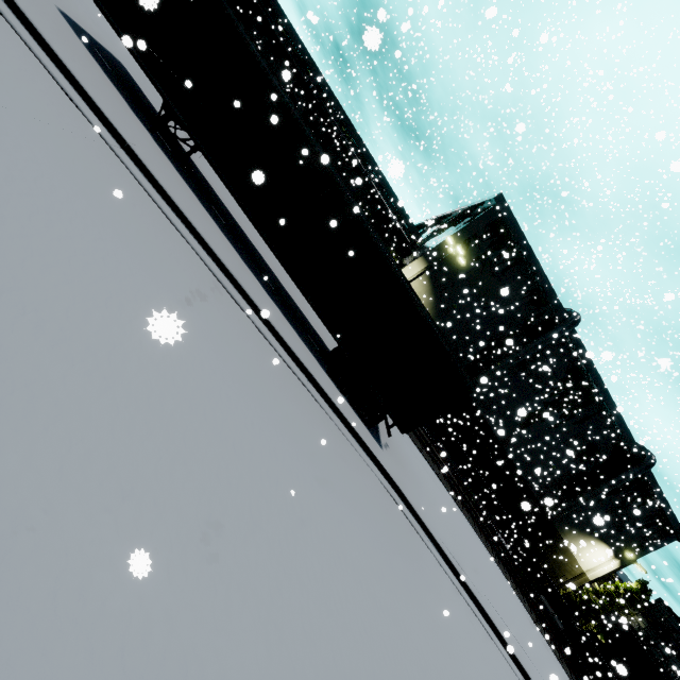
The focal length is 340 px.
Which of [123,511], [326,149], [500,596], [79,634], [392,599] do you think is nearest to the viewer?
[79,634]

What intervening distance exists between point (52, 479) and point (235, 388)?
330cm

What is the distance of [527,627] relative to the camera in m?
15.5

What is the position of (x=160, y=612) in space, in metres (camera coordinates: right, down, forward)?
(-1.47, 2.24, 2.79)

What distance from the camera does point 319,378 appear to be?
31.9 ft

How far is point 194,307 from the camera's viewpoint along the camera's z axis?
637 cm

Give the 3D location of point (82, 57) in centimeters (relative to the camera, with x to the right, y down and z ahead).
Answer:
(-626, -686, 827)

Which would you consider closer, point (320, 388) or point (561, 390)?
point (320, 388)

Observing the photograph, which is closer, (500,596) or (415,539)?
(415,539)

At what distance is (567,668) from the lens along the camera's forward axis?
1927cm

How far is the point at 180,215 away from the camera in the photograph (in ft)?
26.5

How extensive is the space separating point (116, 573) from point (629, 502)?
48606mm

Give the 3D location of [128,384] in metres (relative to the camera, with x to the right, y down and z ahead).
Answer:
(-2.42, 0.50, 3.88)

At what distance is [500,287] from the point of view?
30.3 metres

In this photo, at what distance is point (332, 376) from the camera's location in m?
10.9

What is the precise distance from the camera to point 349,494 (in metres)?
7.52

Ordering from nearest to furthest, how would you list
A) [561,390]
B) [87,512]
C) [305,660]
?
[87,512]
[305,660]
[561,390]

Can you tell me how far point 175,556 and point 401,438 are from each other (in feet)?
44.9

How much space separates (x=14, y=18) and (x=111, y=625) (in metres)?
10.6

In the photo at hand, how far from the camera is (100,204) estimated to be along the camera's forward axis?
5609 millimetres

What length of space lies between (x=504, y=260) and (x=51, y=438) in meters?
32.4

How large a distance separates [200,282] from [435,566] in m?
10.0

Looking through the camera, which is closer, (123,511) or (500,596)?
(123,511)
